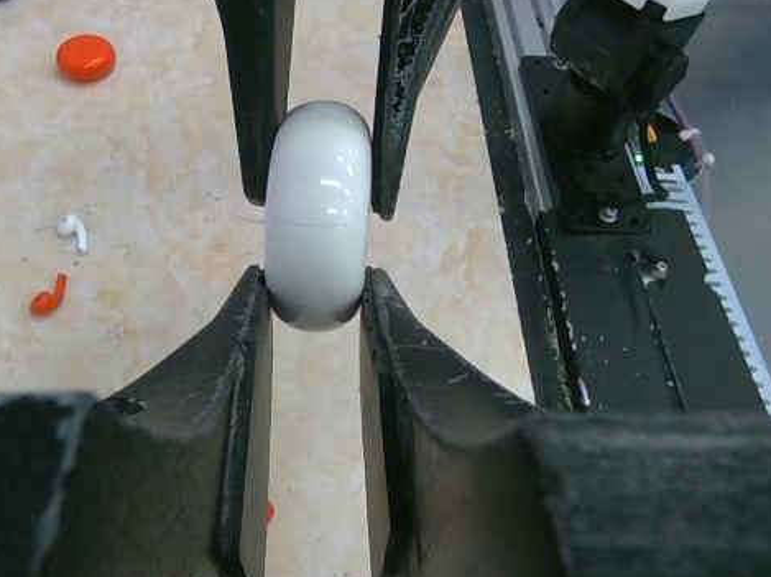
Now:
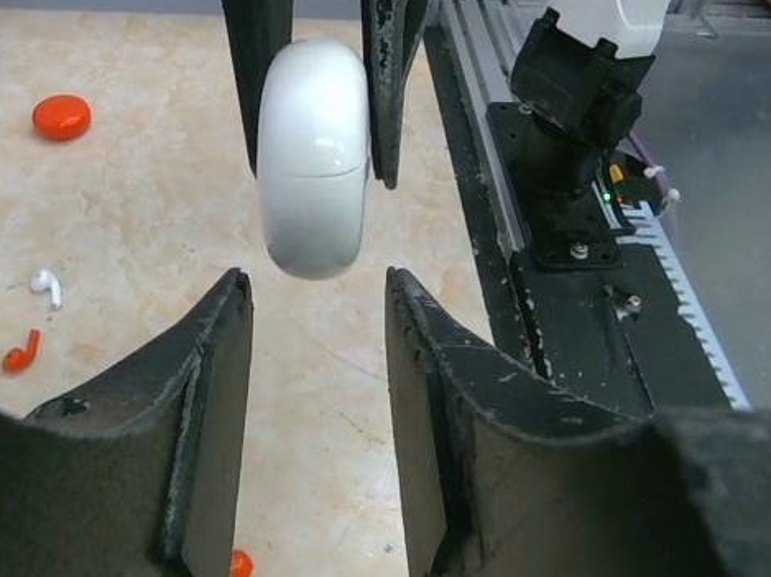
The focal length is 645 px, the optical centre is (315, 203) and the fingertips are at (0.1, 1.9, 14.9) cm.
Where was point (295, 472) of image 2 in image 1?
[316, 423]
